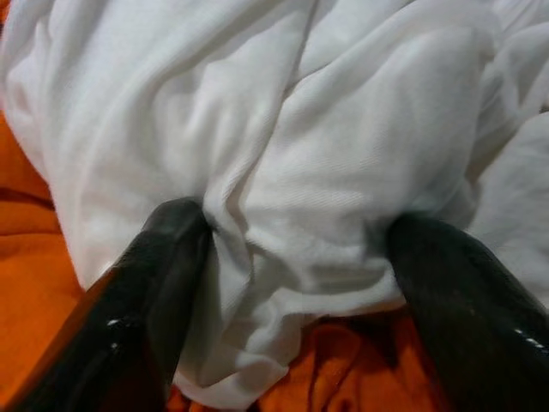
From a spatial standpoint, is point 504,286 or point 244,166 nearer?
point 504,286

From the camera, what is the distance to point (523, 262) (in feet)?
0.338

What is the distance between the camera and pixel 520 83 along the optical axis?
0.336 ft

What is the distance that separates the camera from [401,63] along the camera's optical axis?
85 mm

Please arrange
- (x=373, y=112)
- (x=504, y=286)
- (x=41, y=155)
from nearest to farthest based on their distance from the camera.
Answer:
(x=504, y=286) < (x=373, y=112) < (x=41, y=155)

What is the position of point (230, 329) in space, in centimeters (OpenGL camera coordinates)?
(-1.4, -3.7, -10.4)

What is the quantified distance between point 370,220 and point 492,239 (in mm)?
44

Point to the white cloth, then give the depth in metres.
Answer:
(300,154), 0.089 metres

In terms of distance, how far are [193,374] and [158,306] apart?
0.052 m

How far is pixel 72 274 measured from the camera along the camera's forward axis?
122 mm

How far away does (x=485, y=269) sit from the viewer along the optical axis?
6.7 centimetres

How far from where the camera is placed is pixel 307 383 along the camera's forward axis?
113mm

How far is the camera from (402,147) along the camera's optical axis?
0.283 ft

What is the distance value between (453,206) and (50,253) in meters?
0.140

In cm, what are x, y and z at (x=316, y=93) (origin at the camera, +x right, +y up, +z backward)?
(1.0, 3.0, -8.8)

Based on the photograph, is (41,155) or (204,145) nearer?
(204,145)

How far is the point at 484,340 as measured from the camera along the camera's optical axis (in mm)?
62
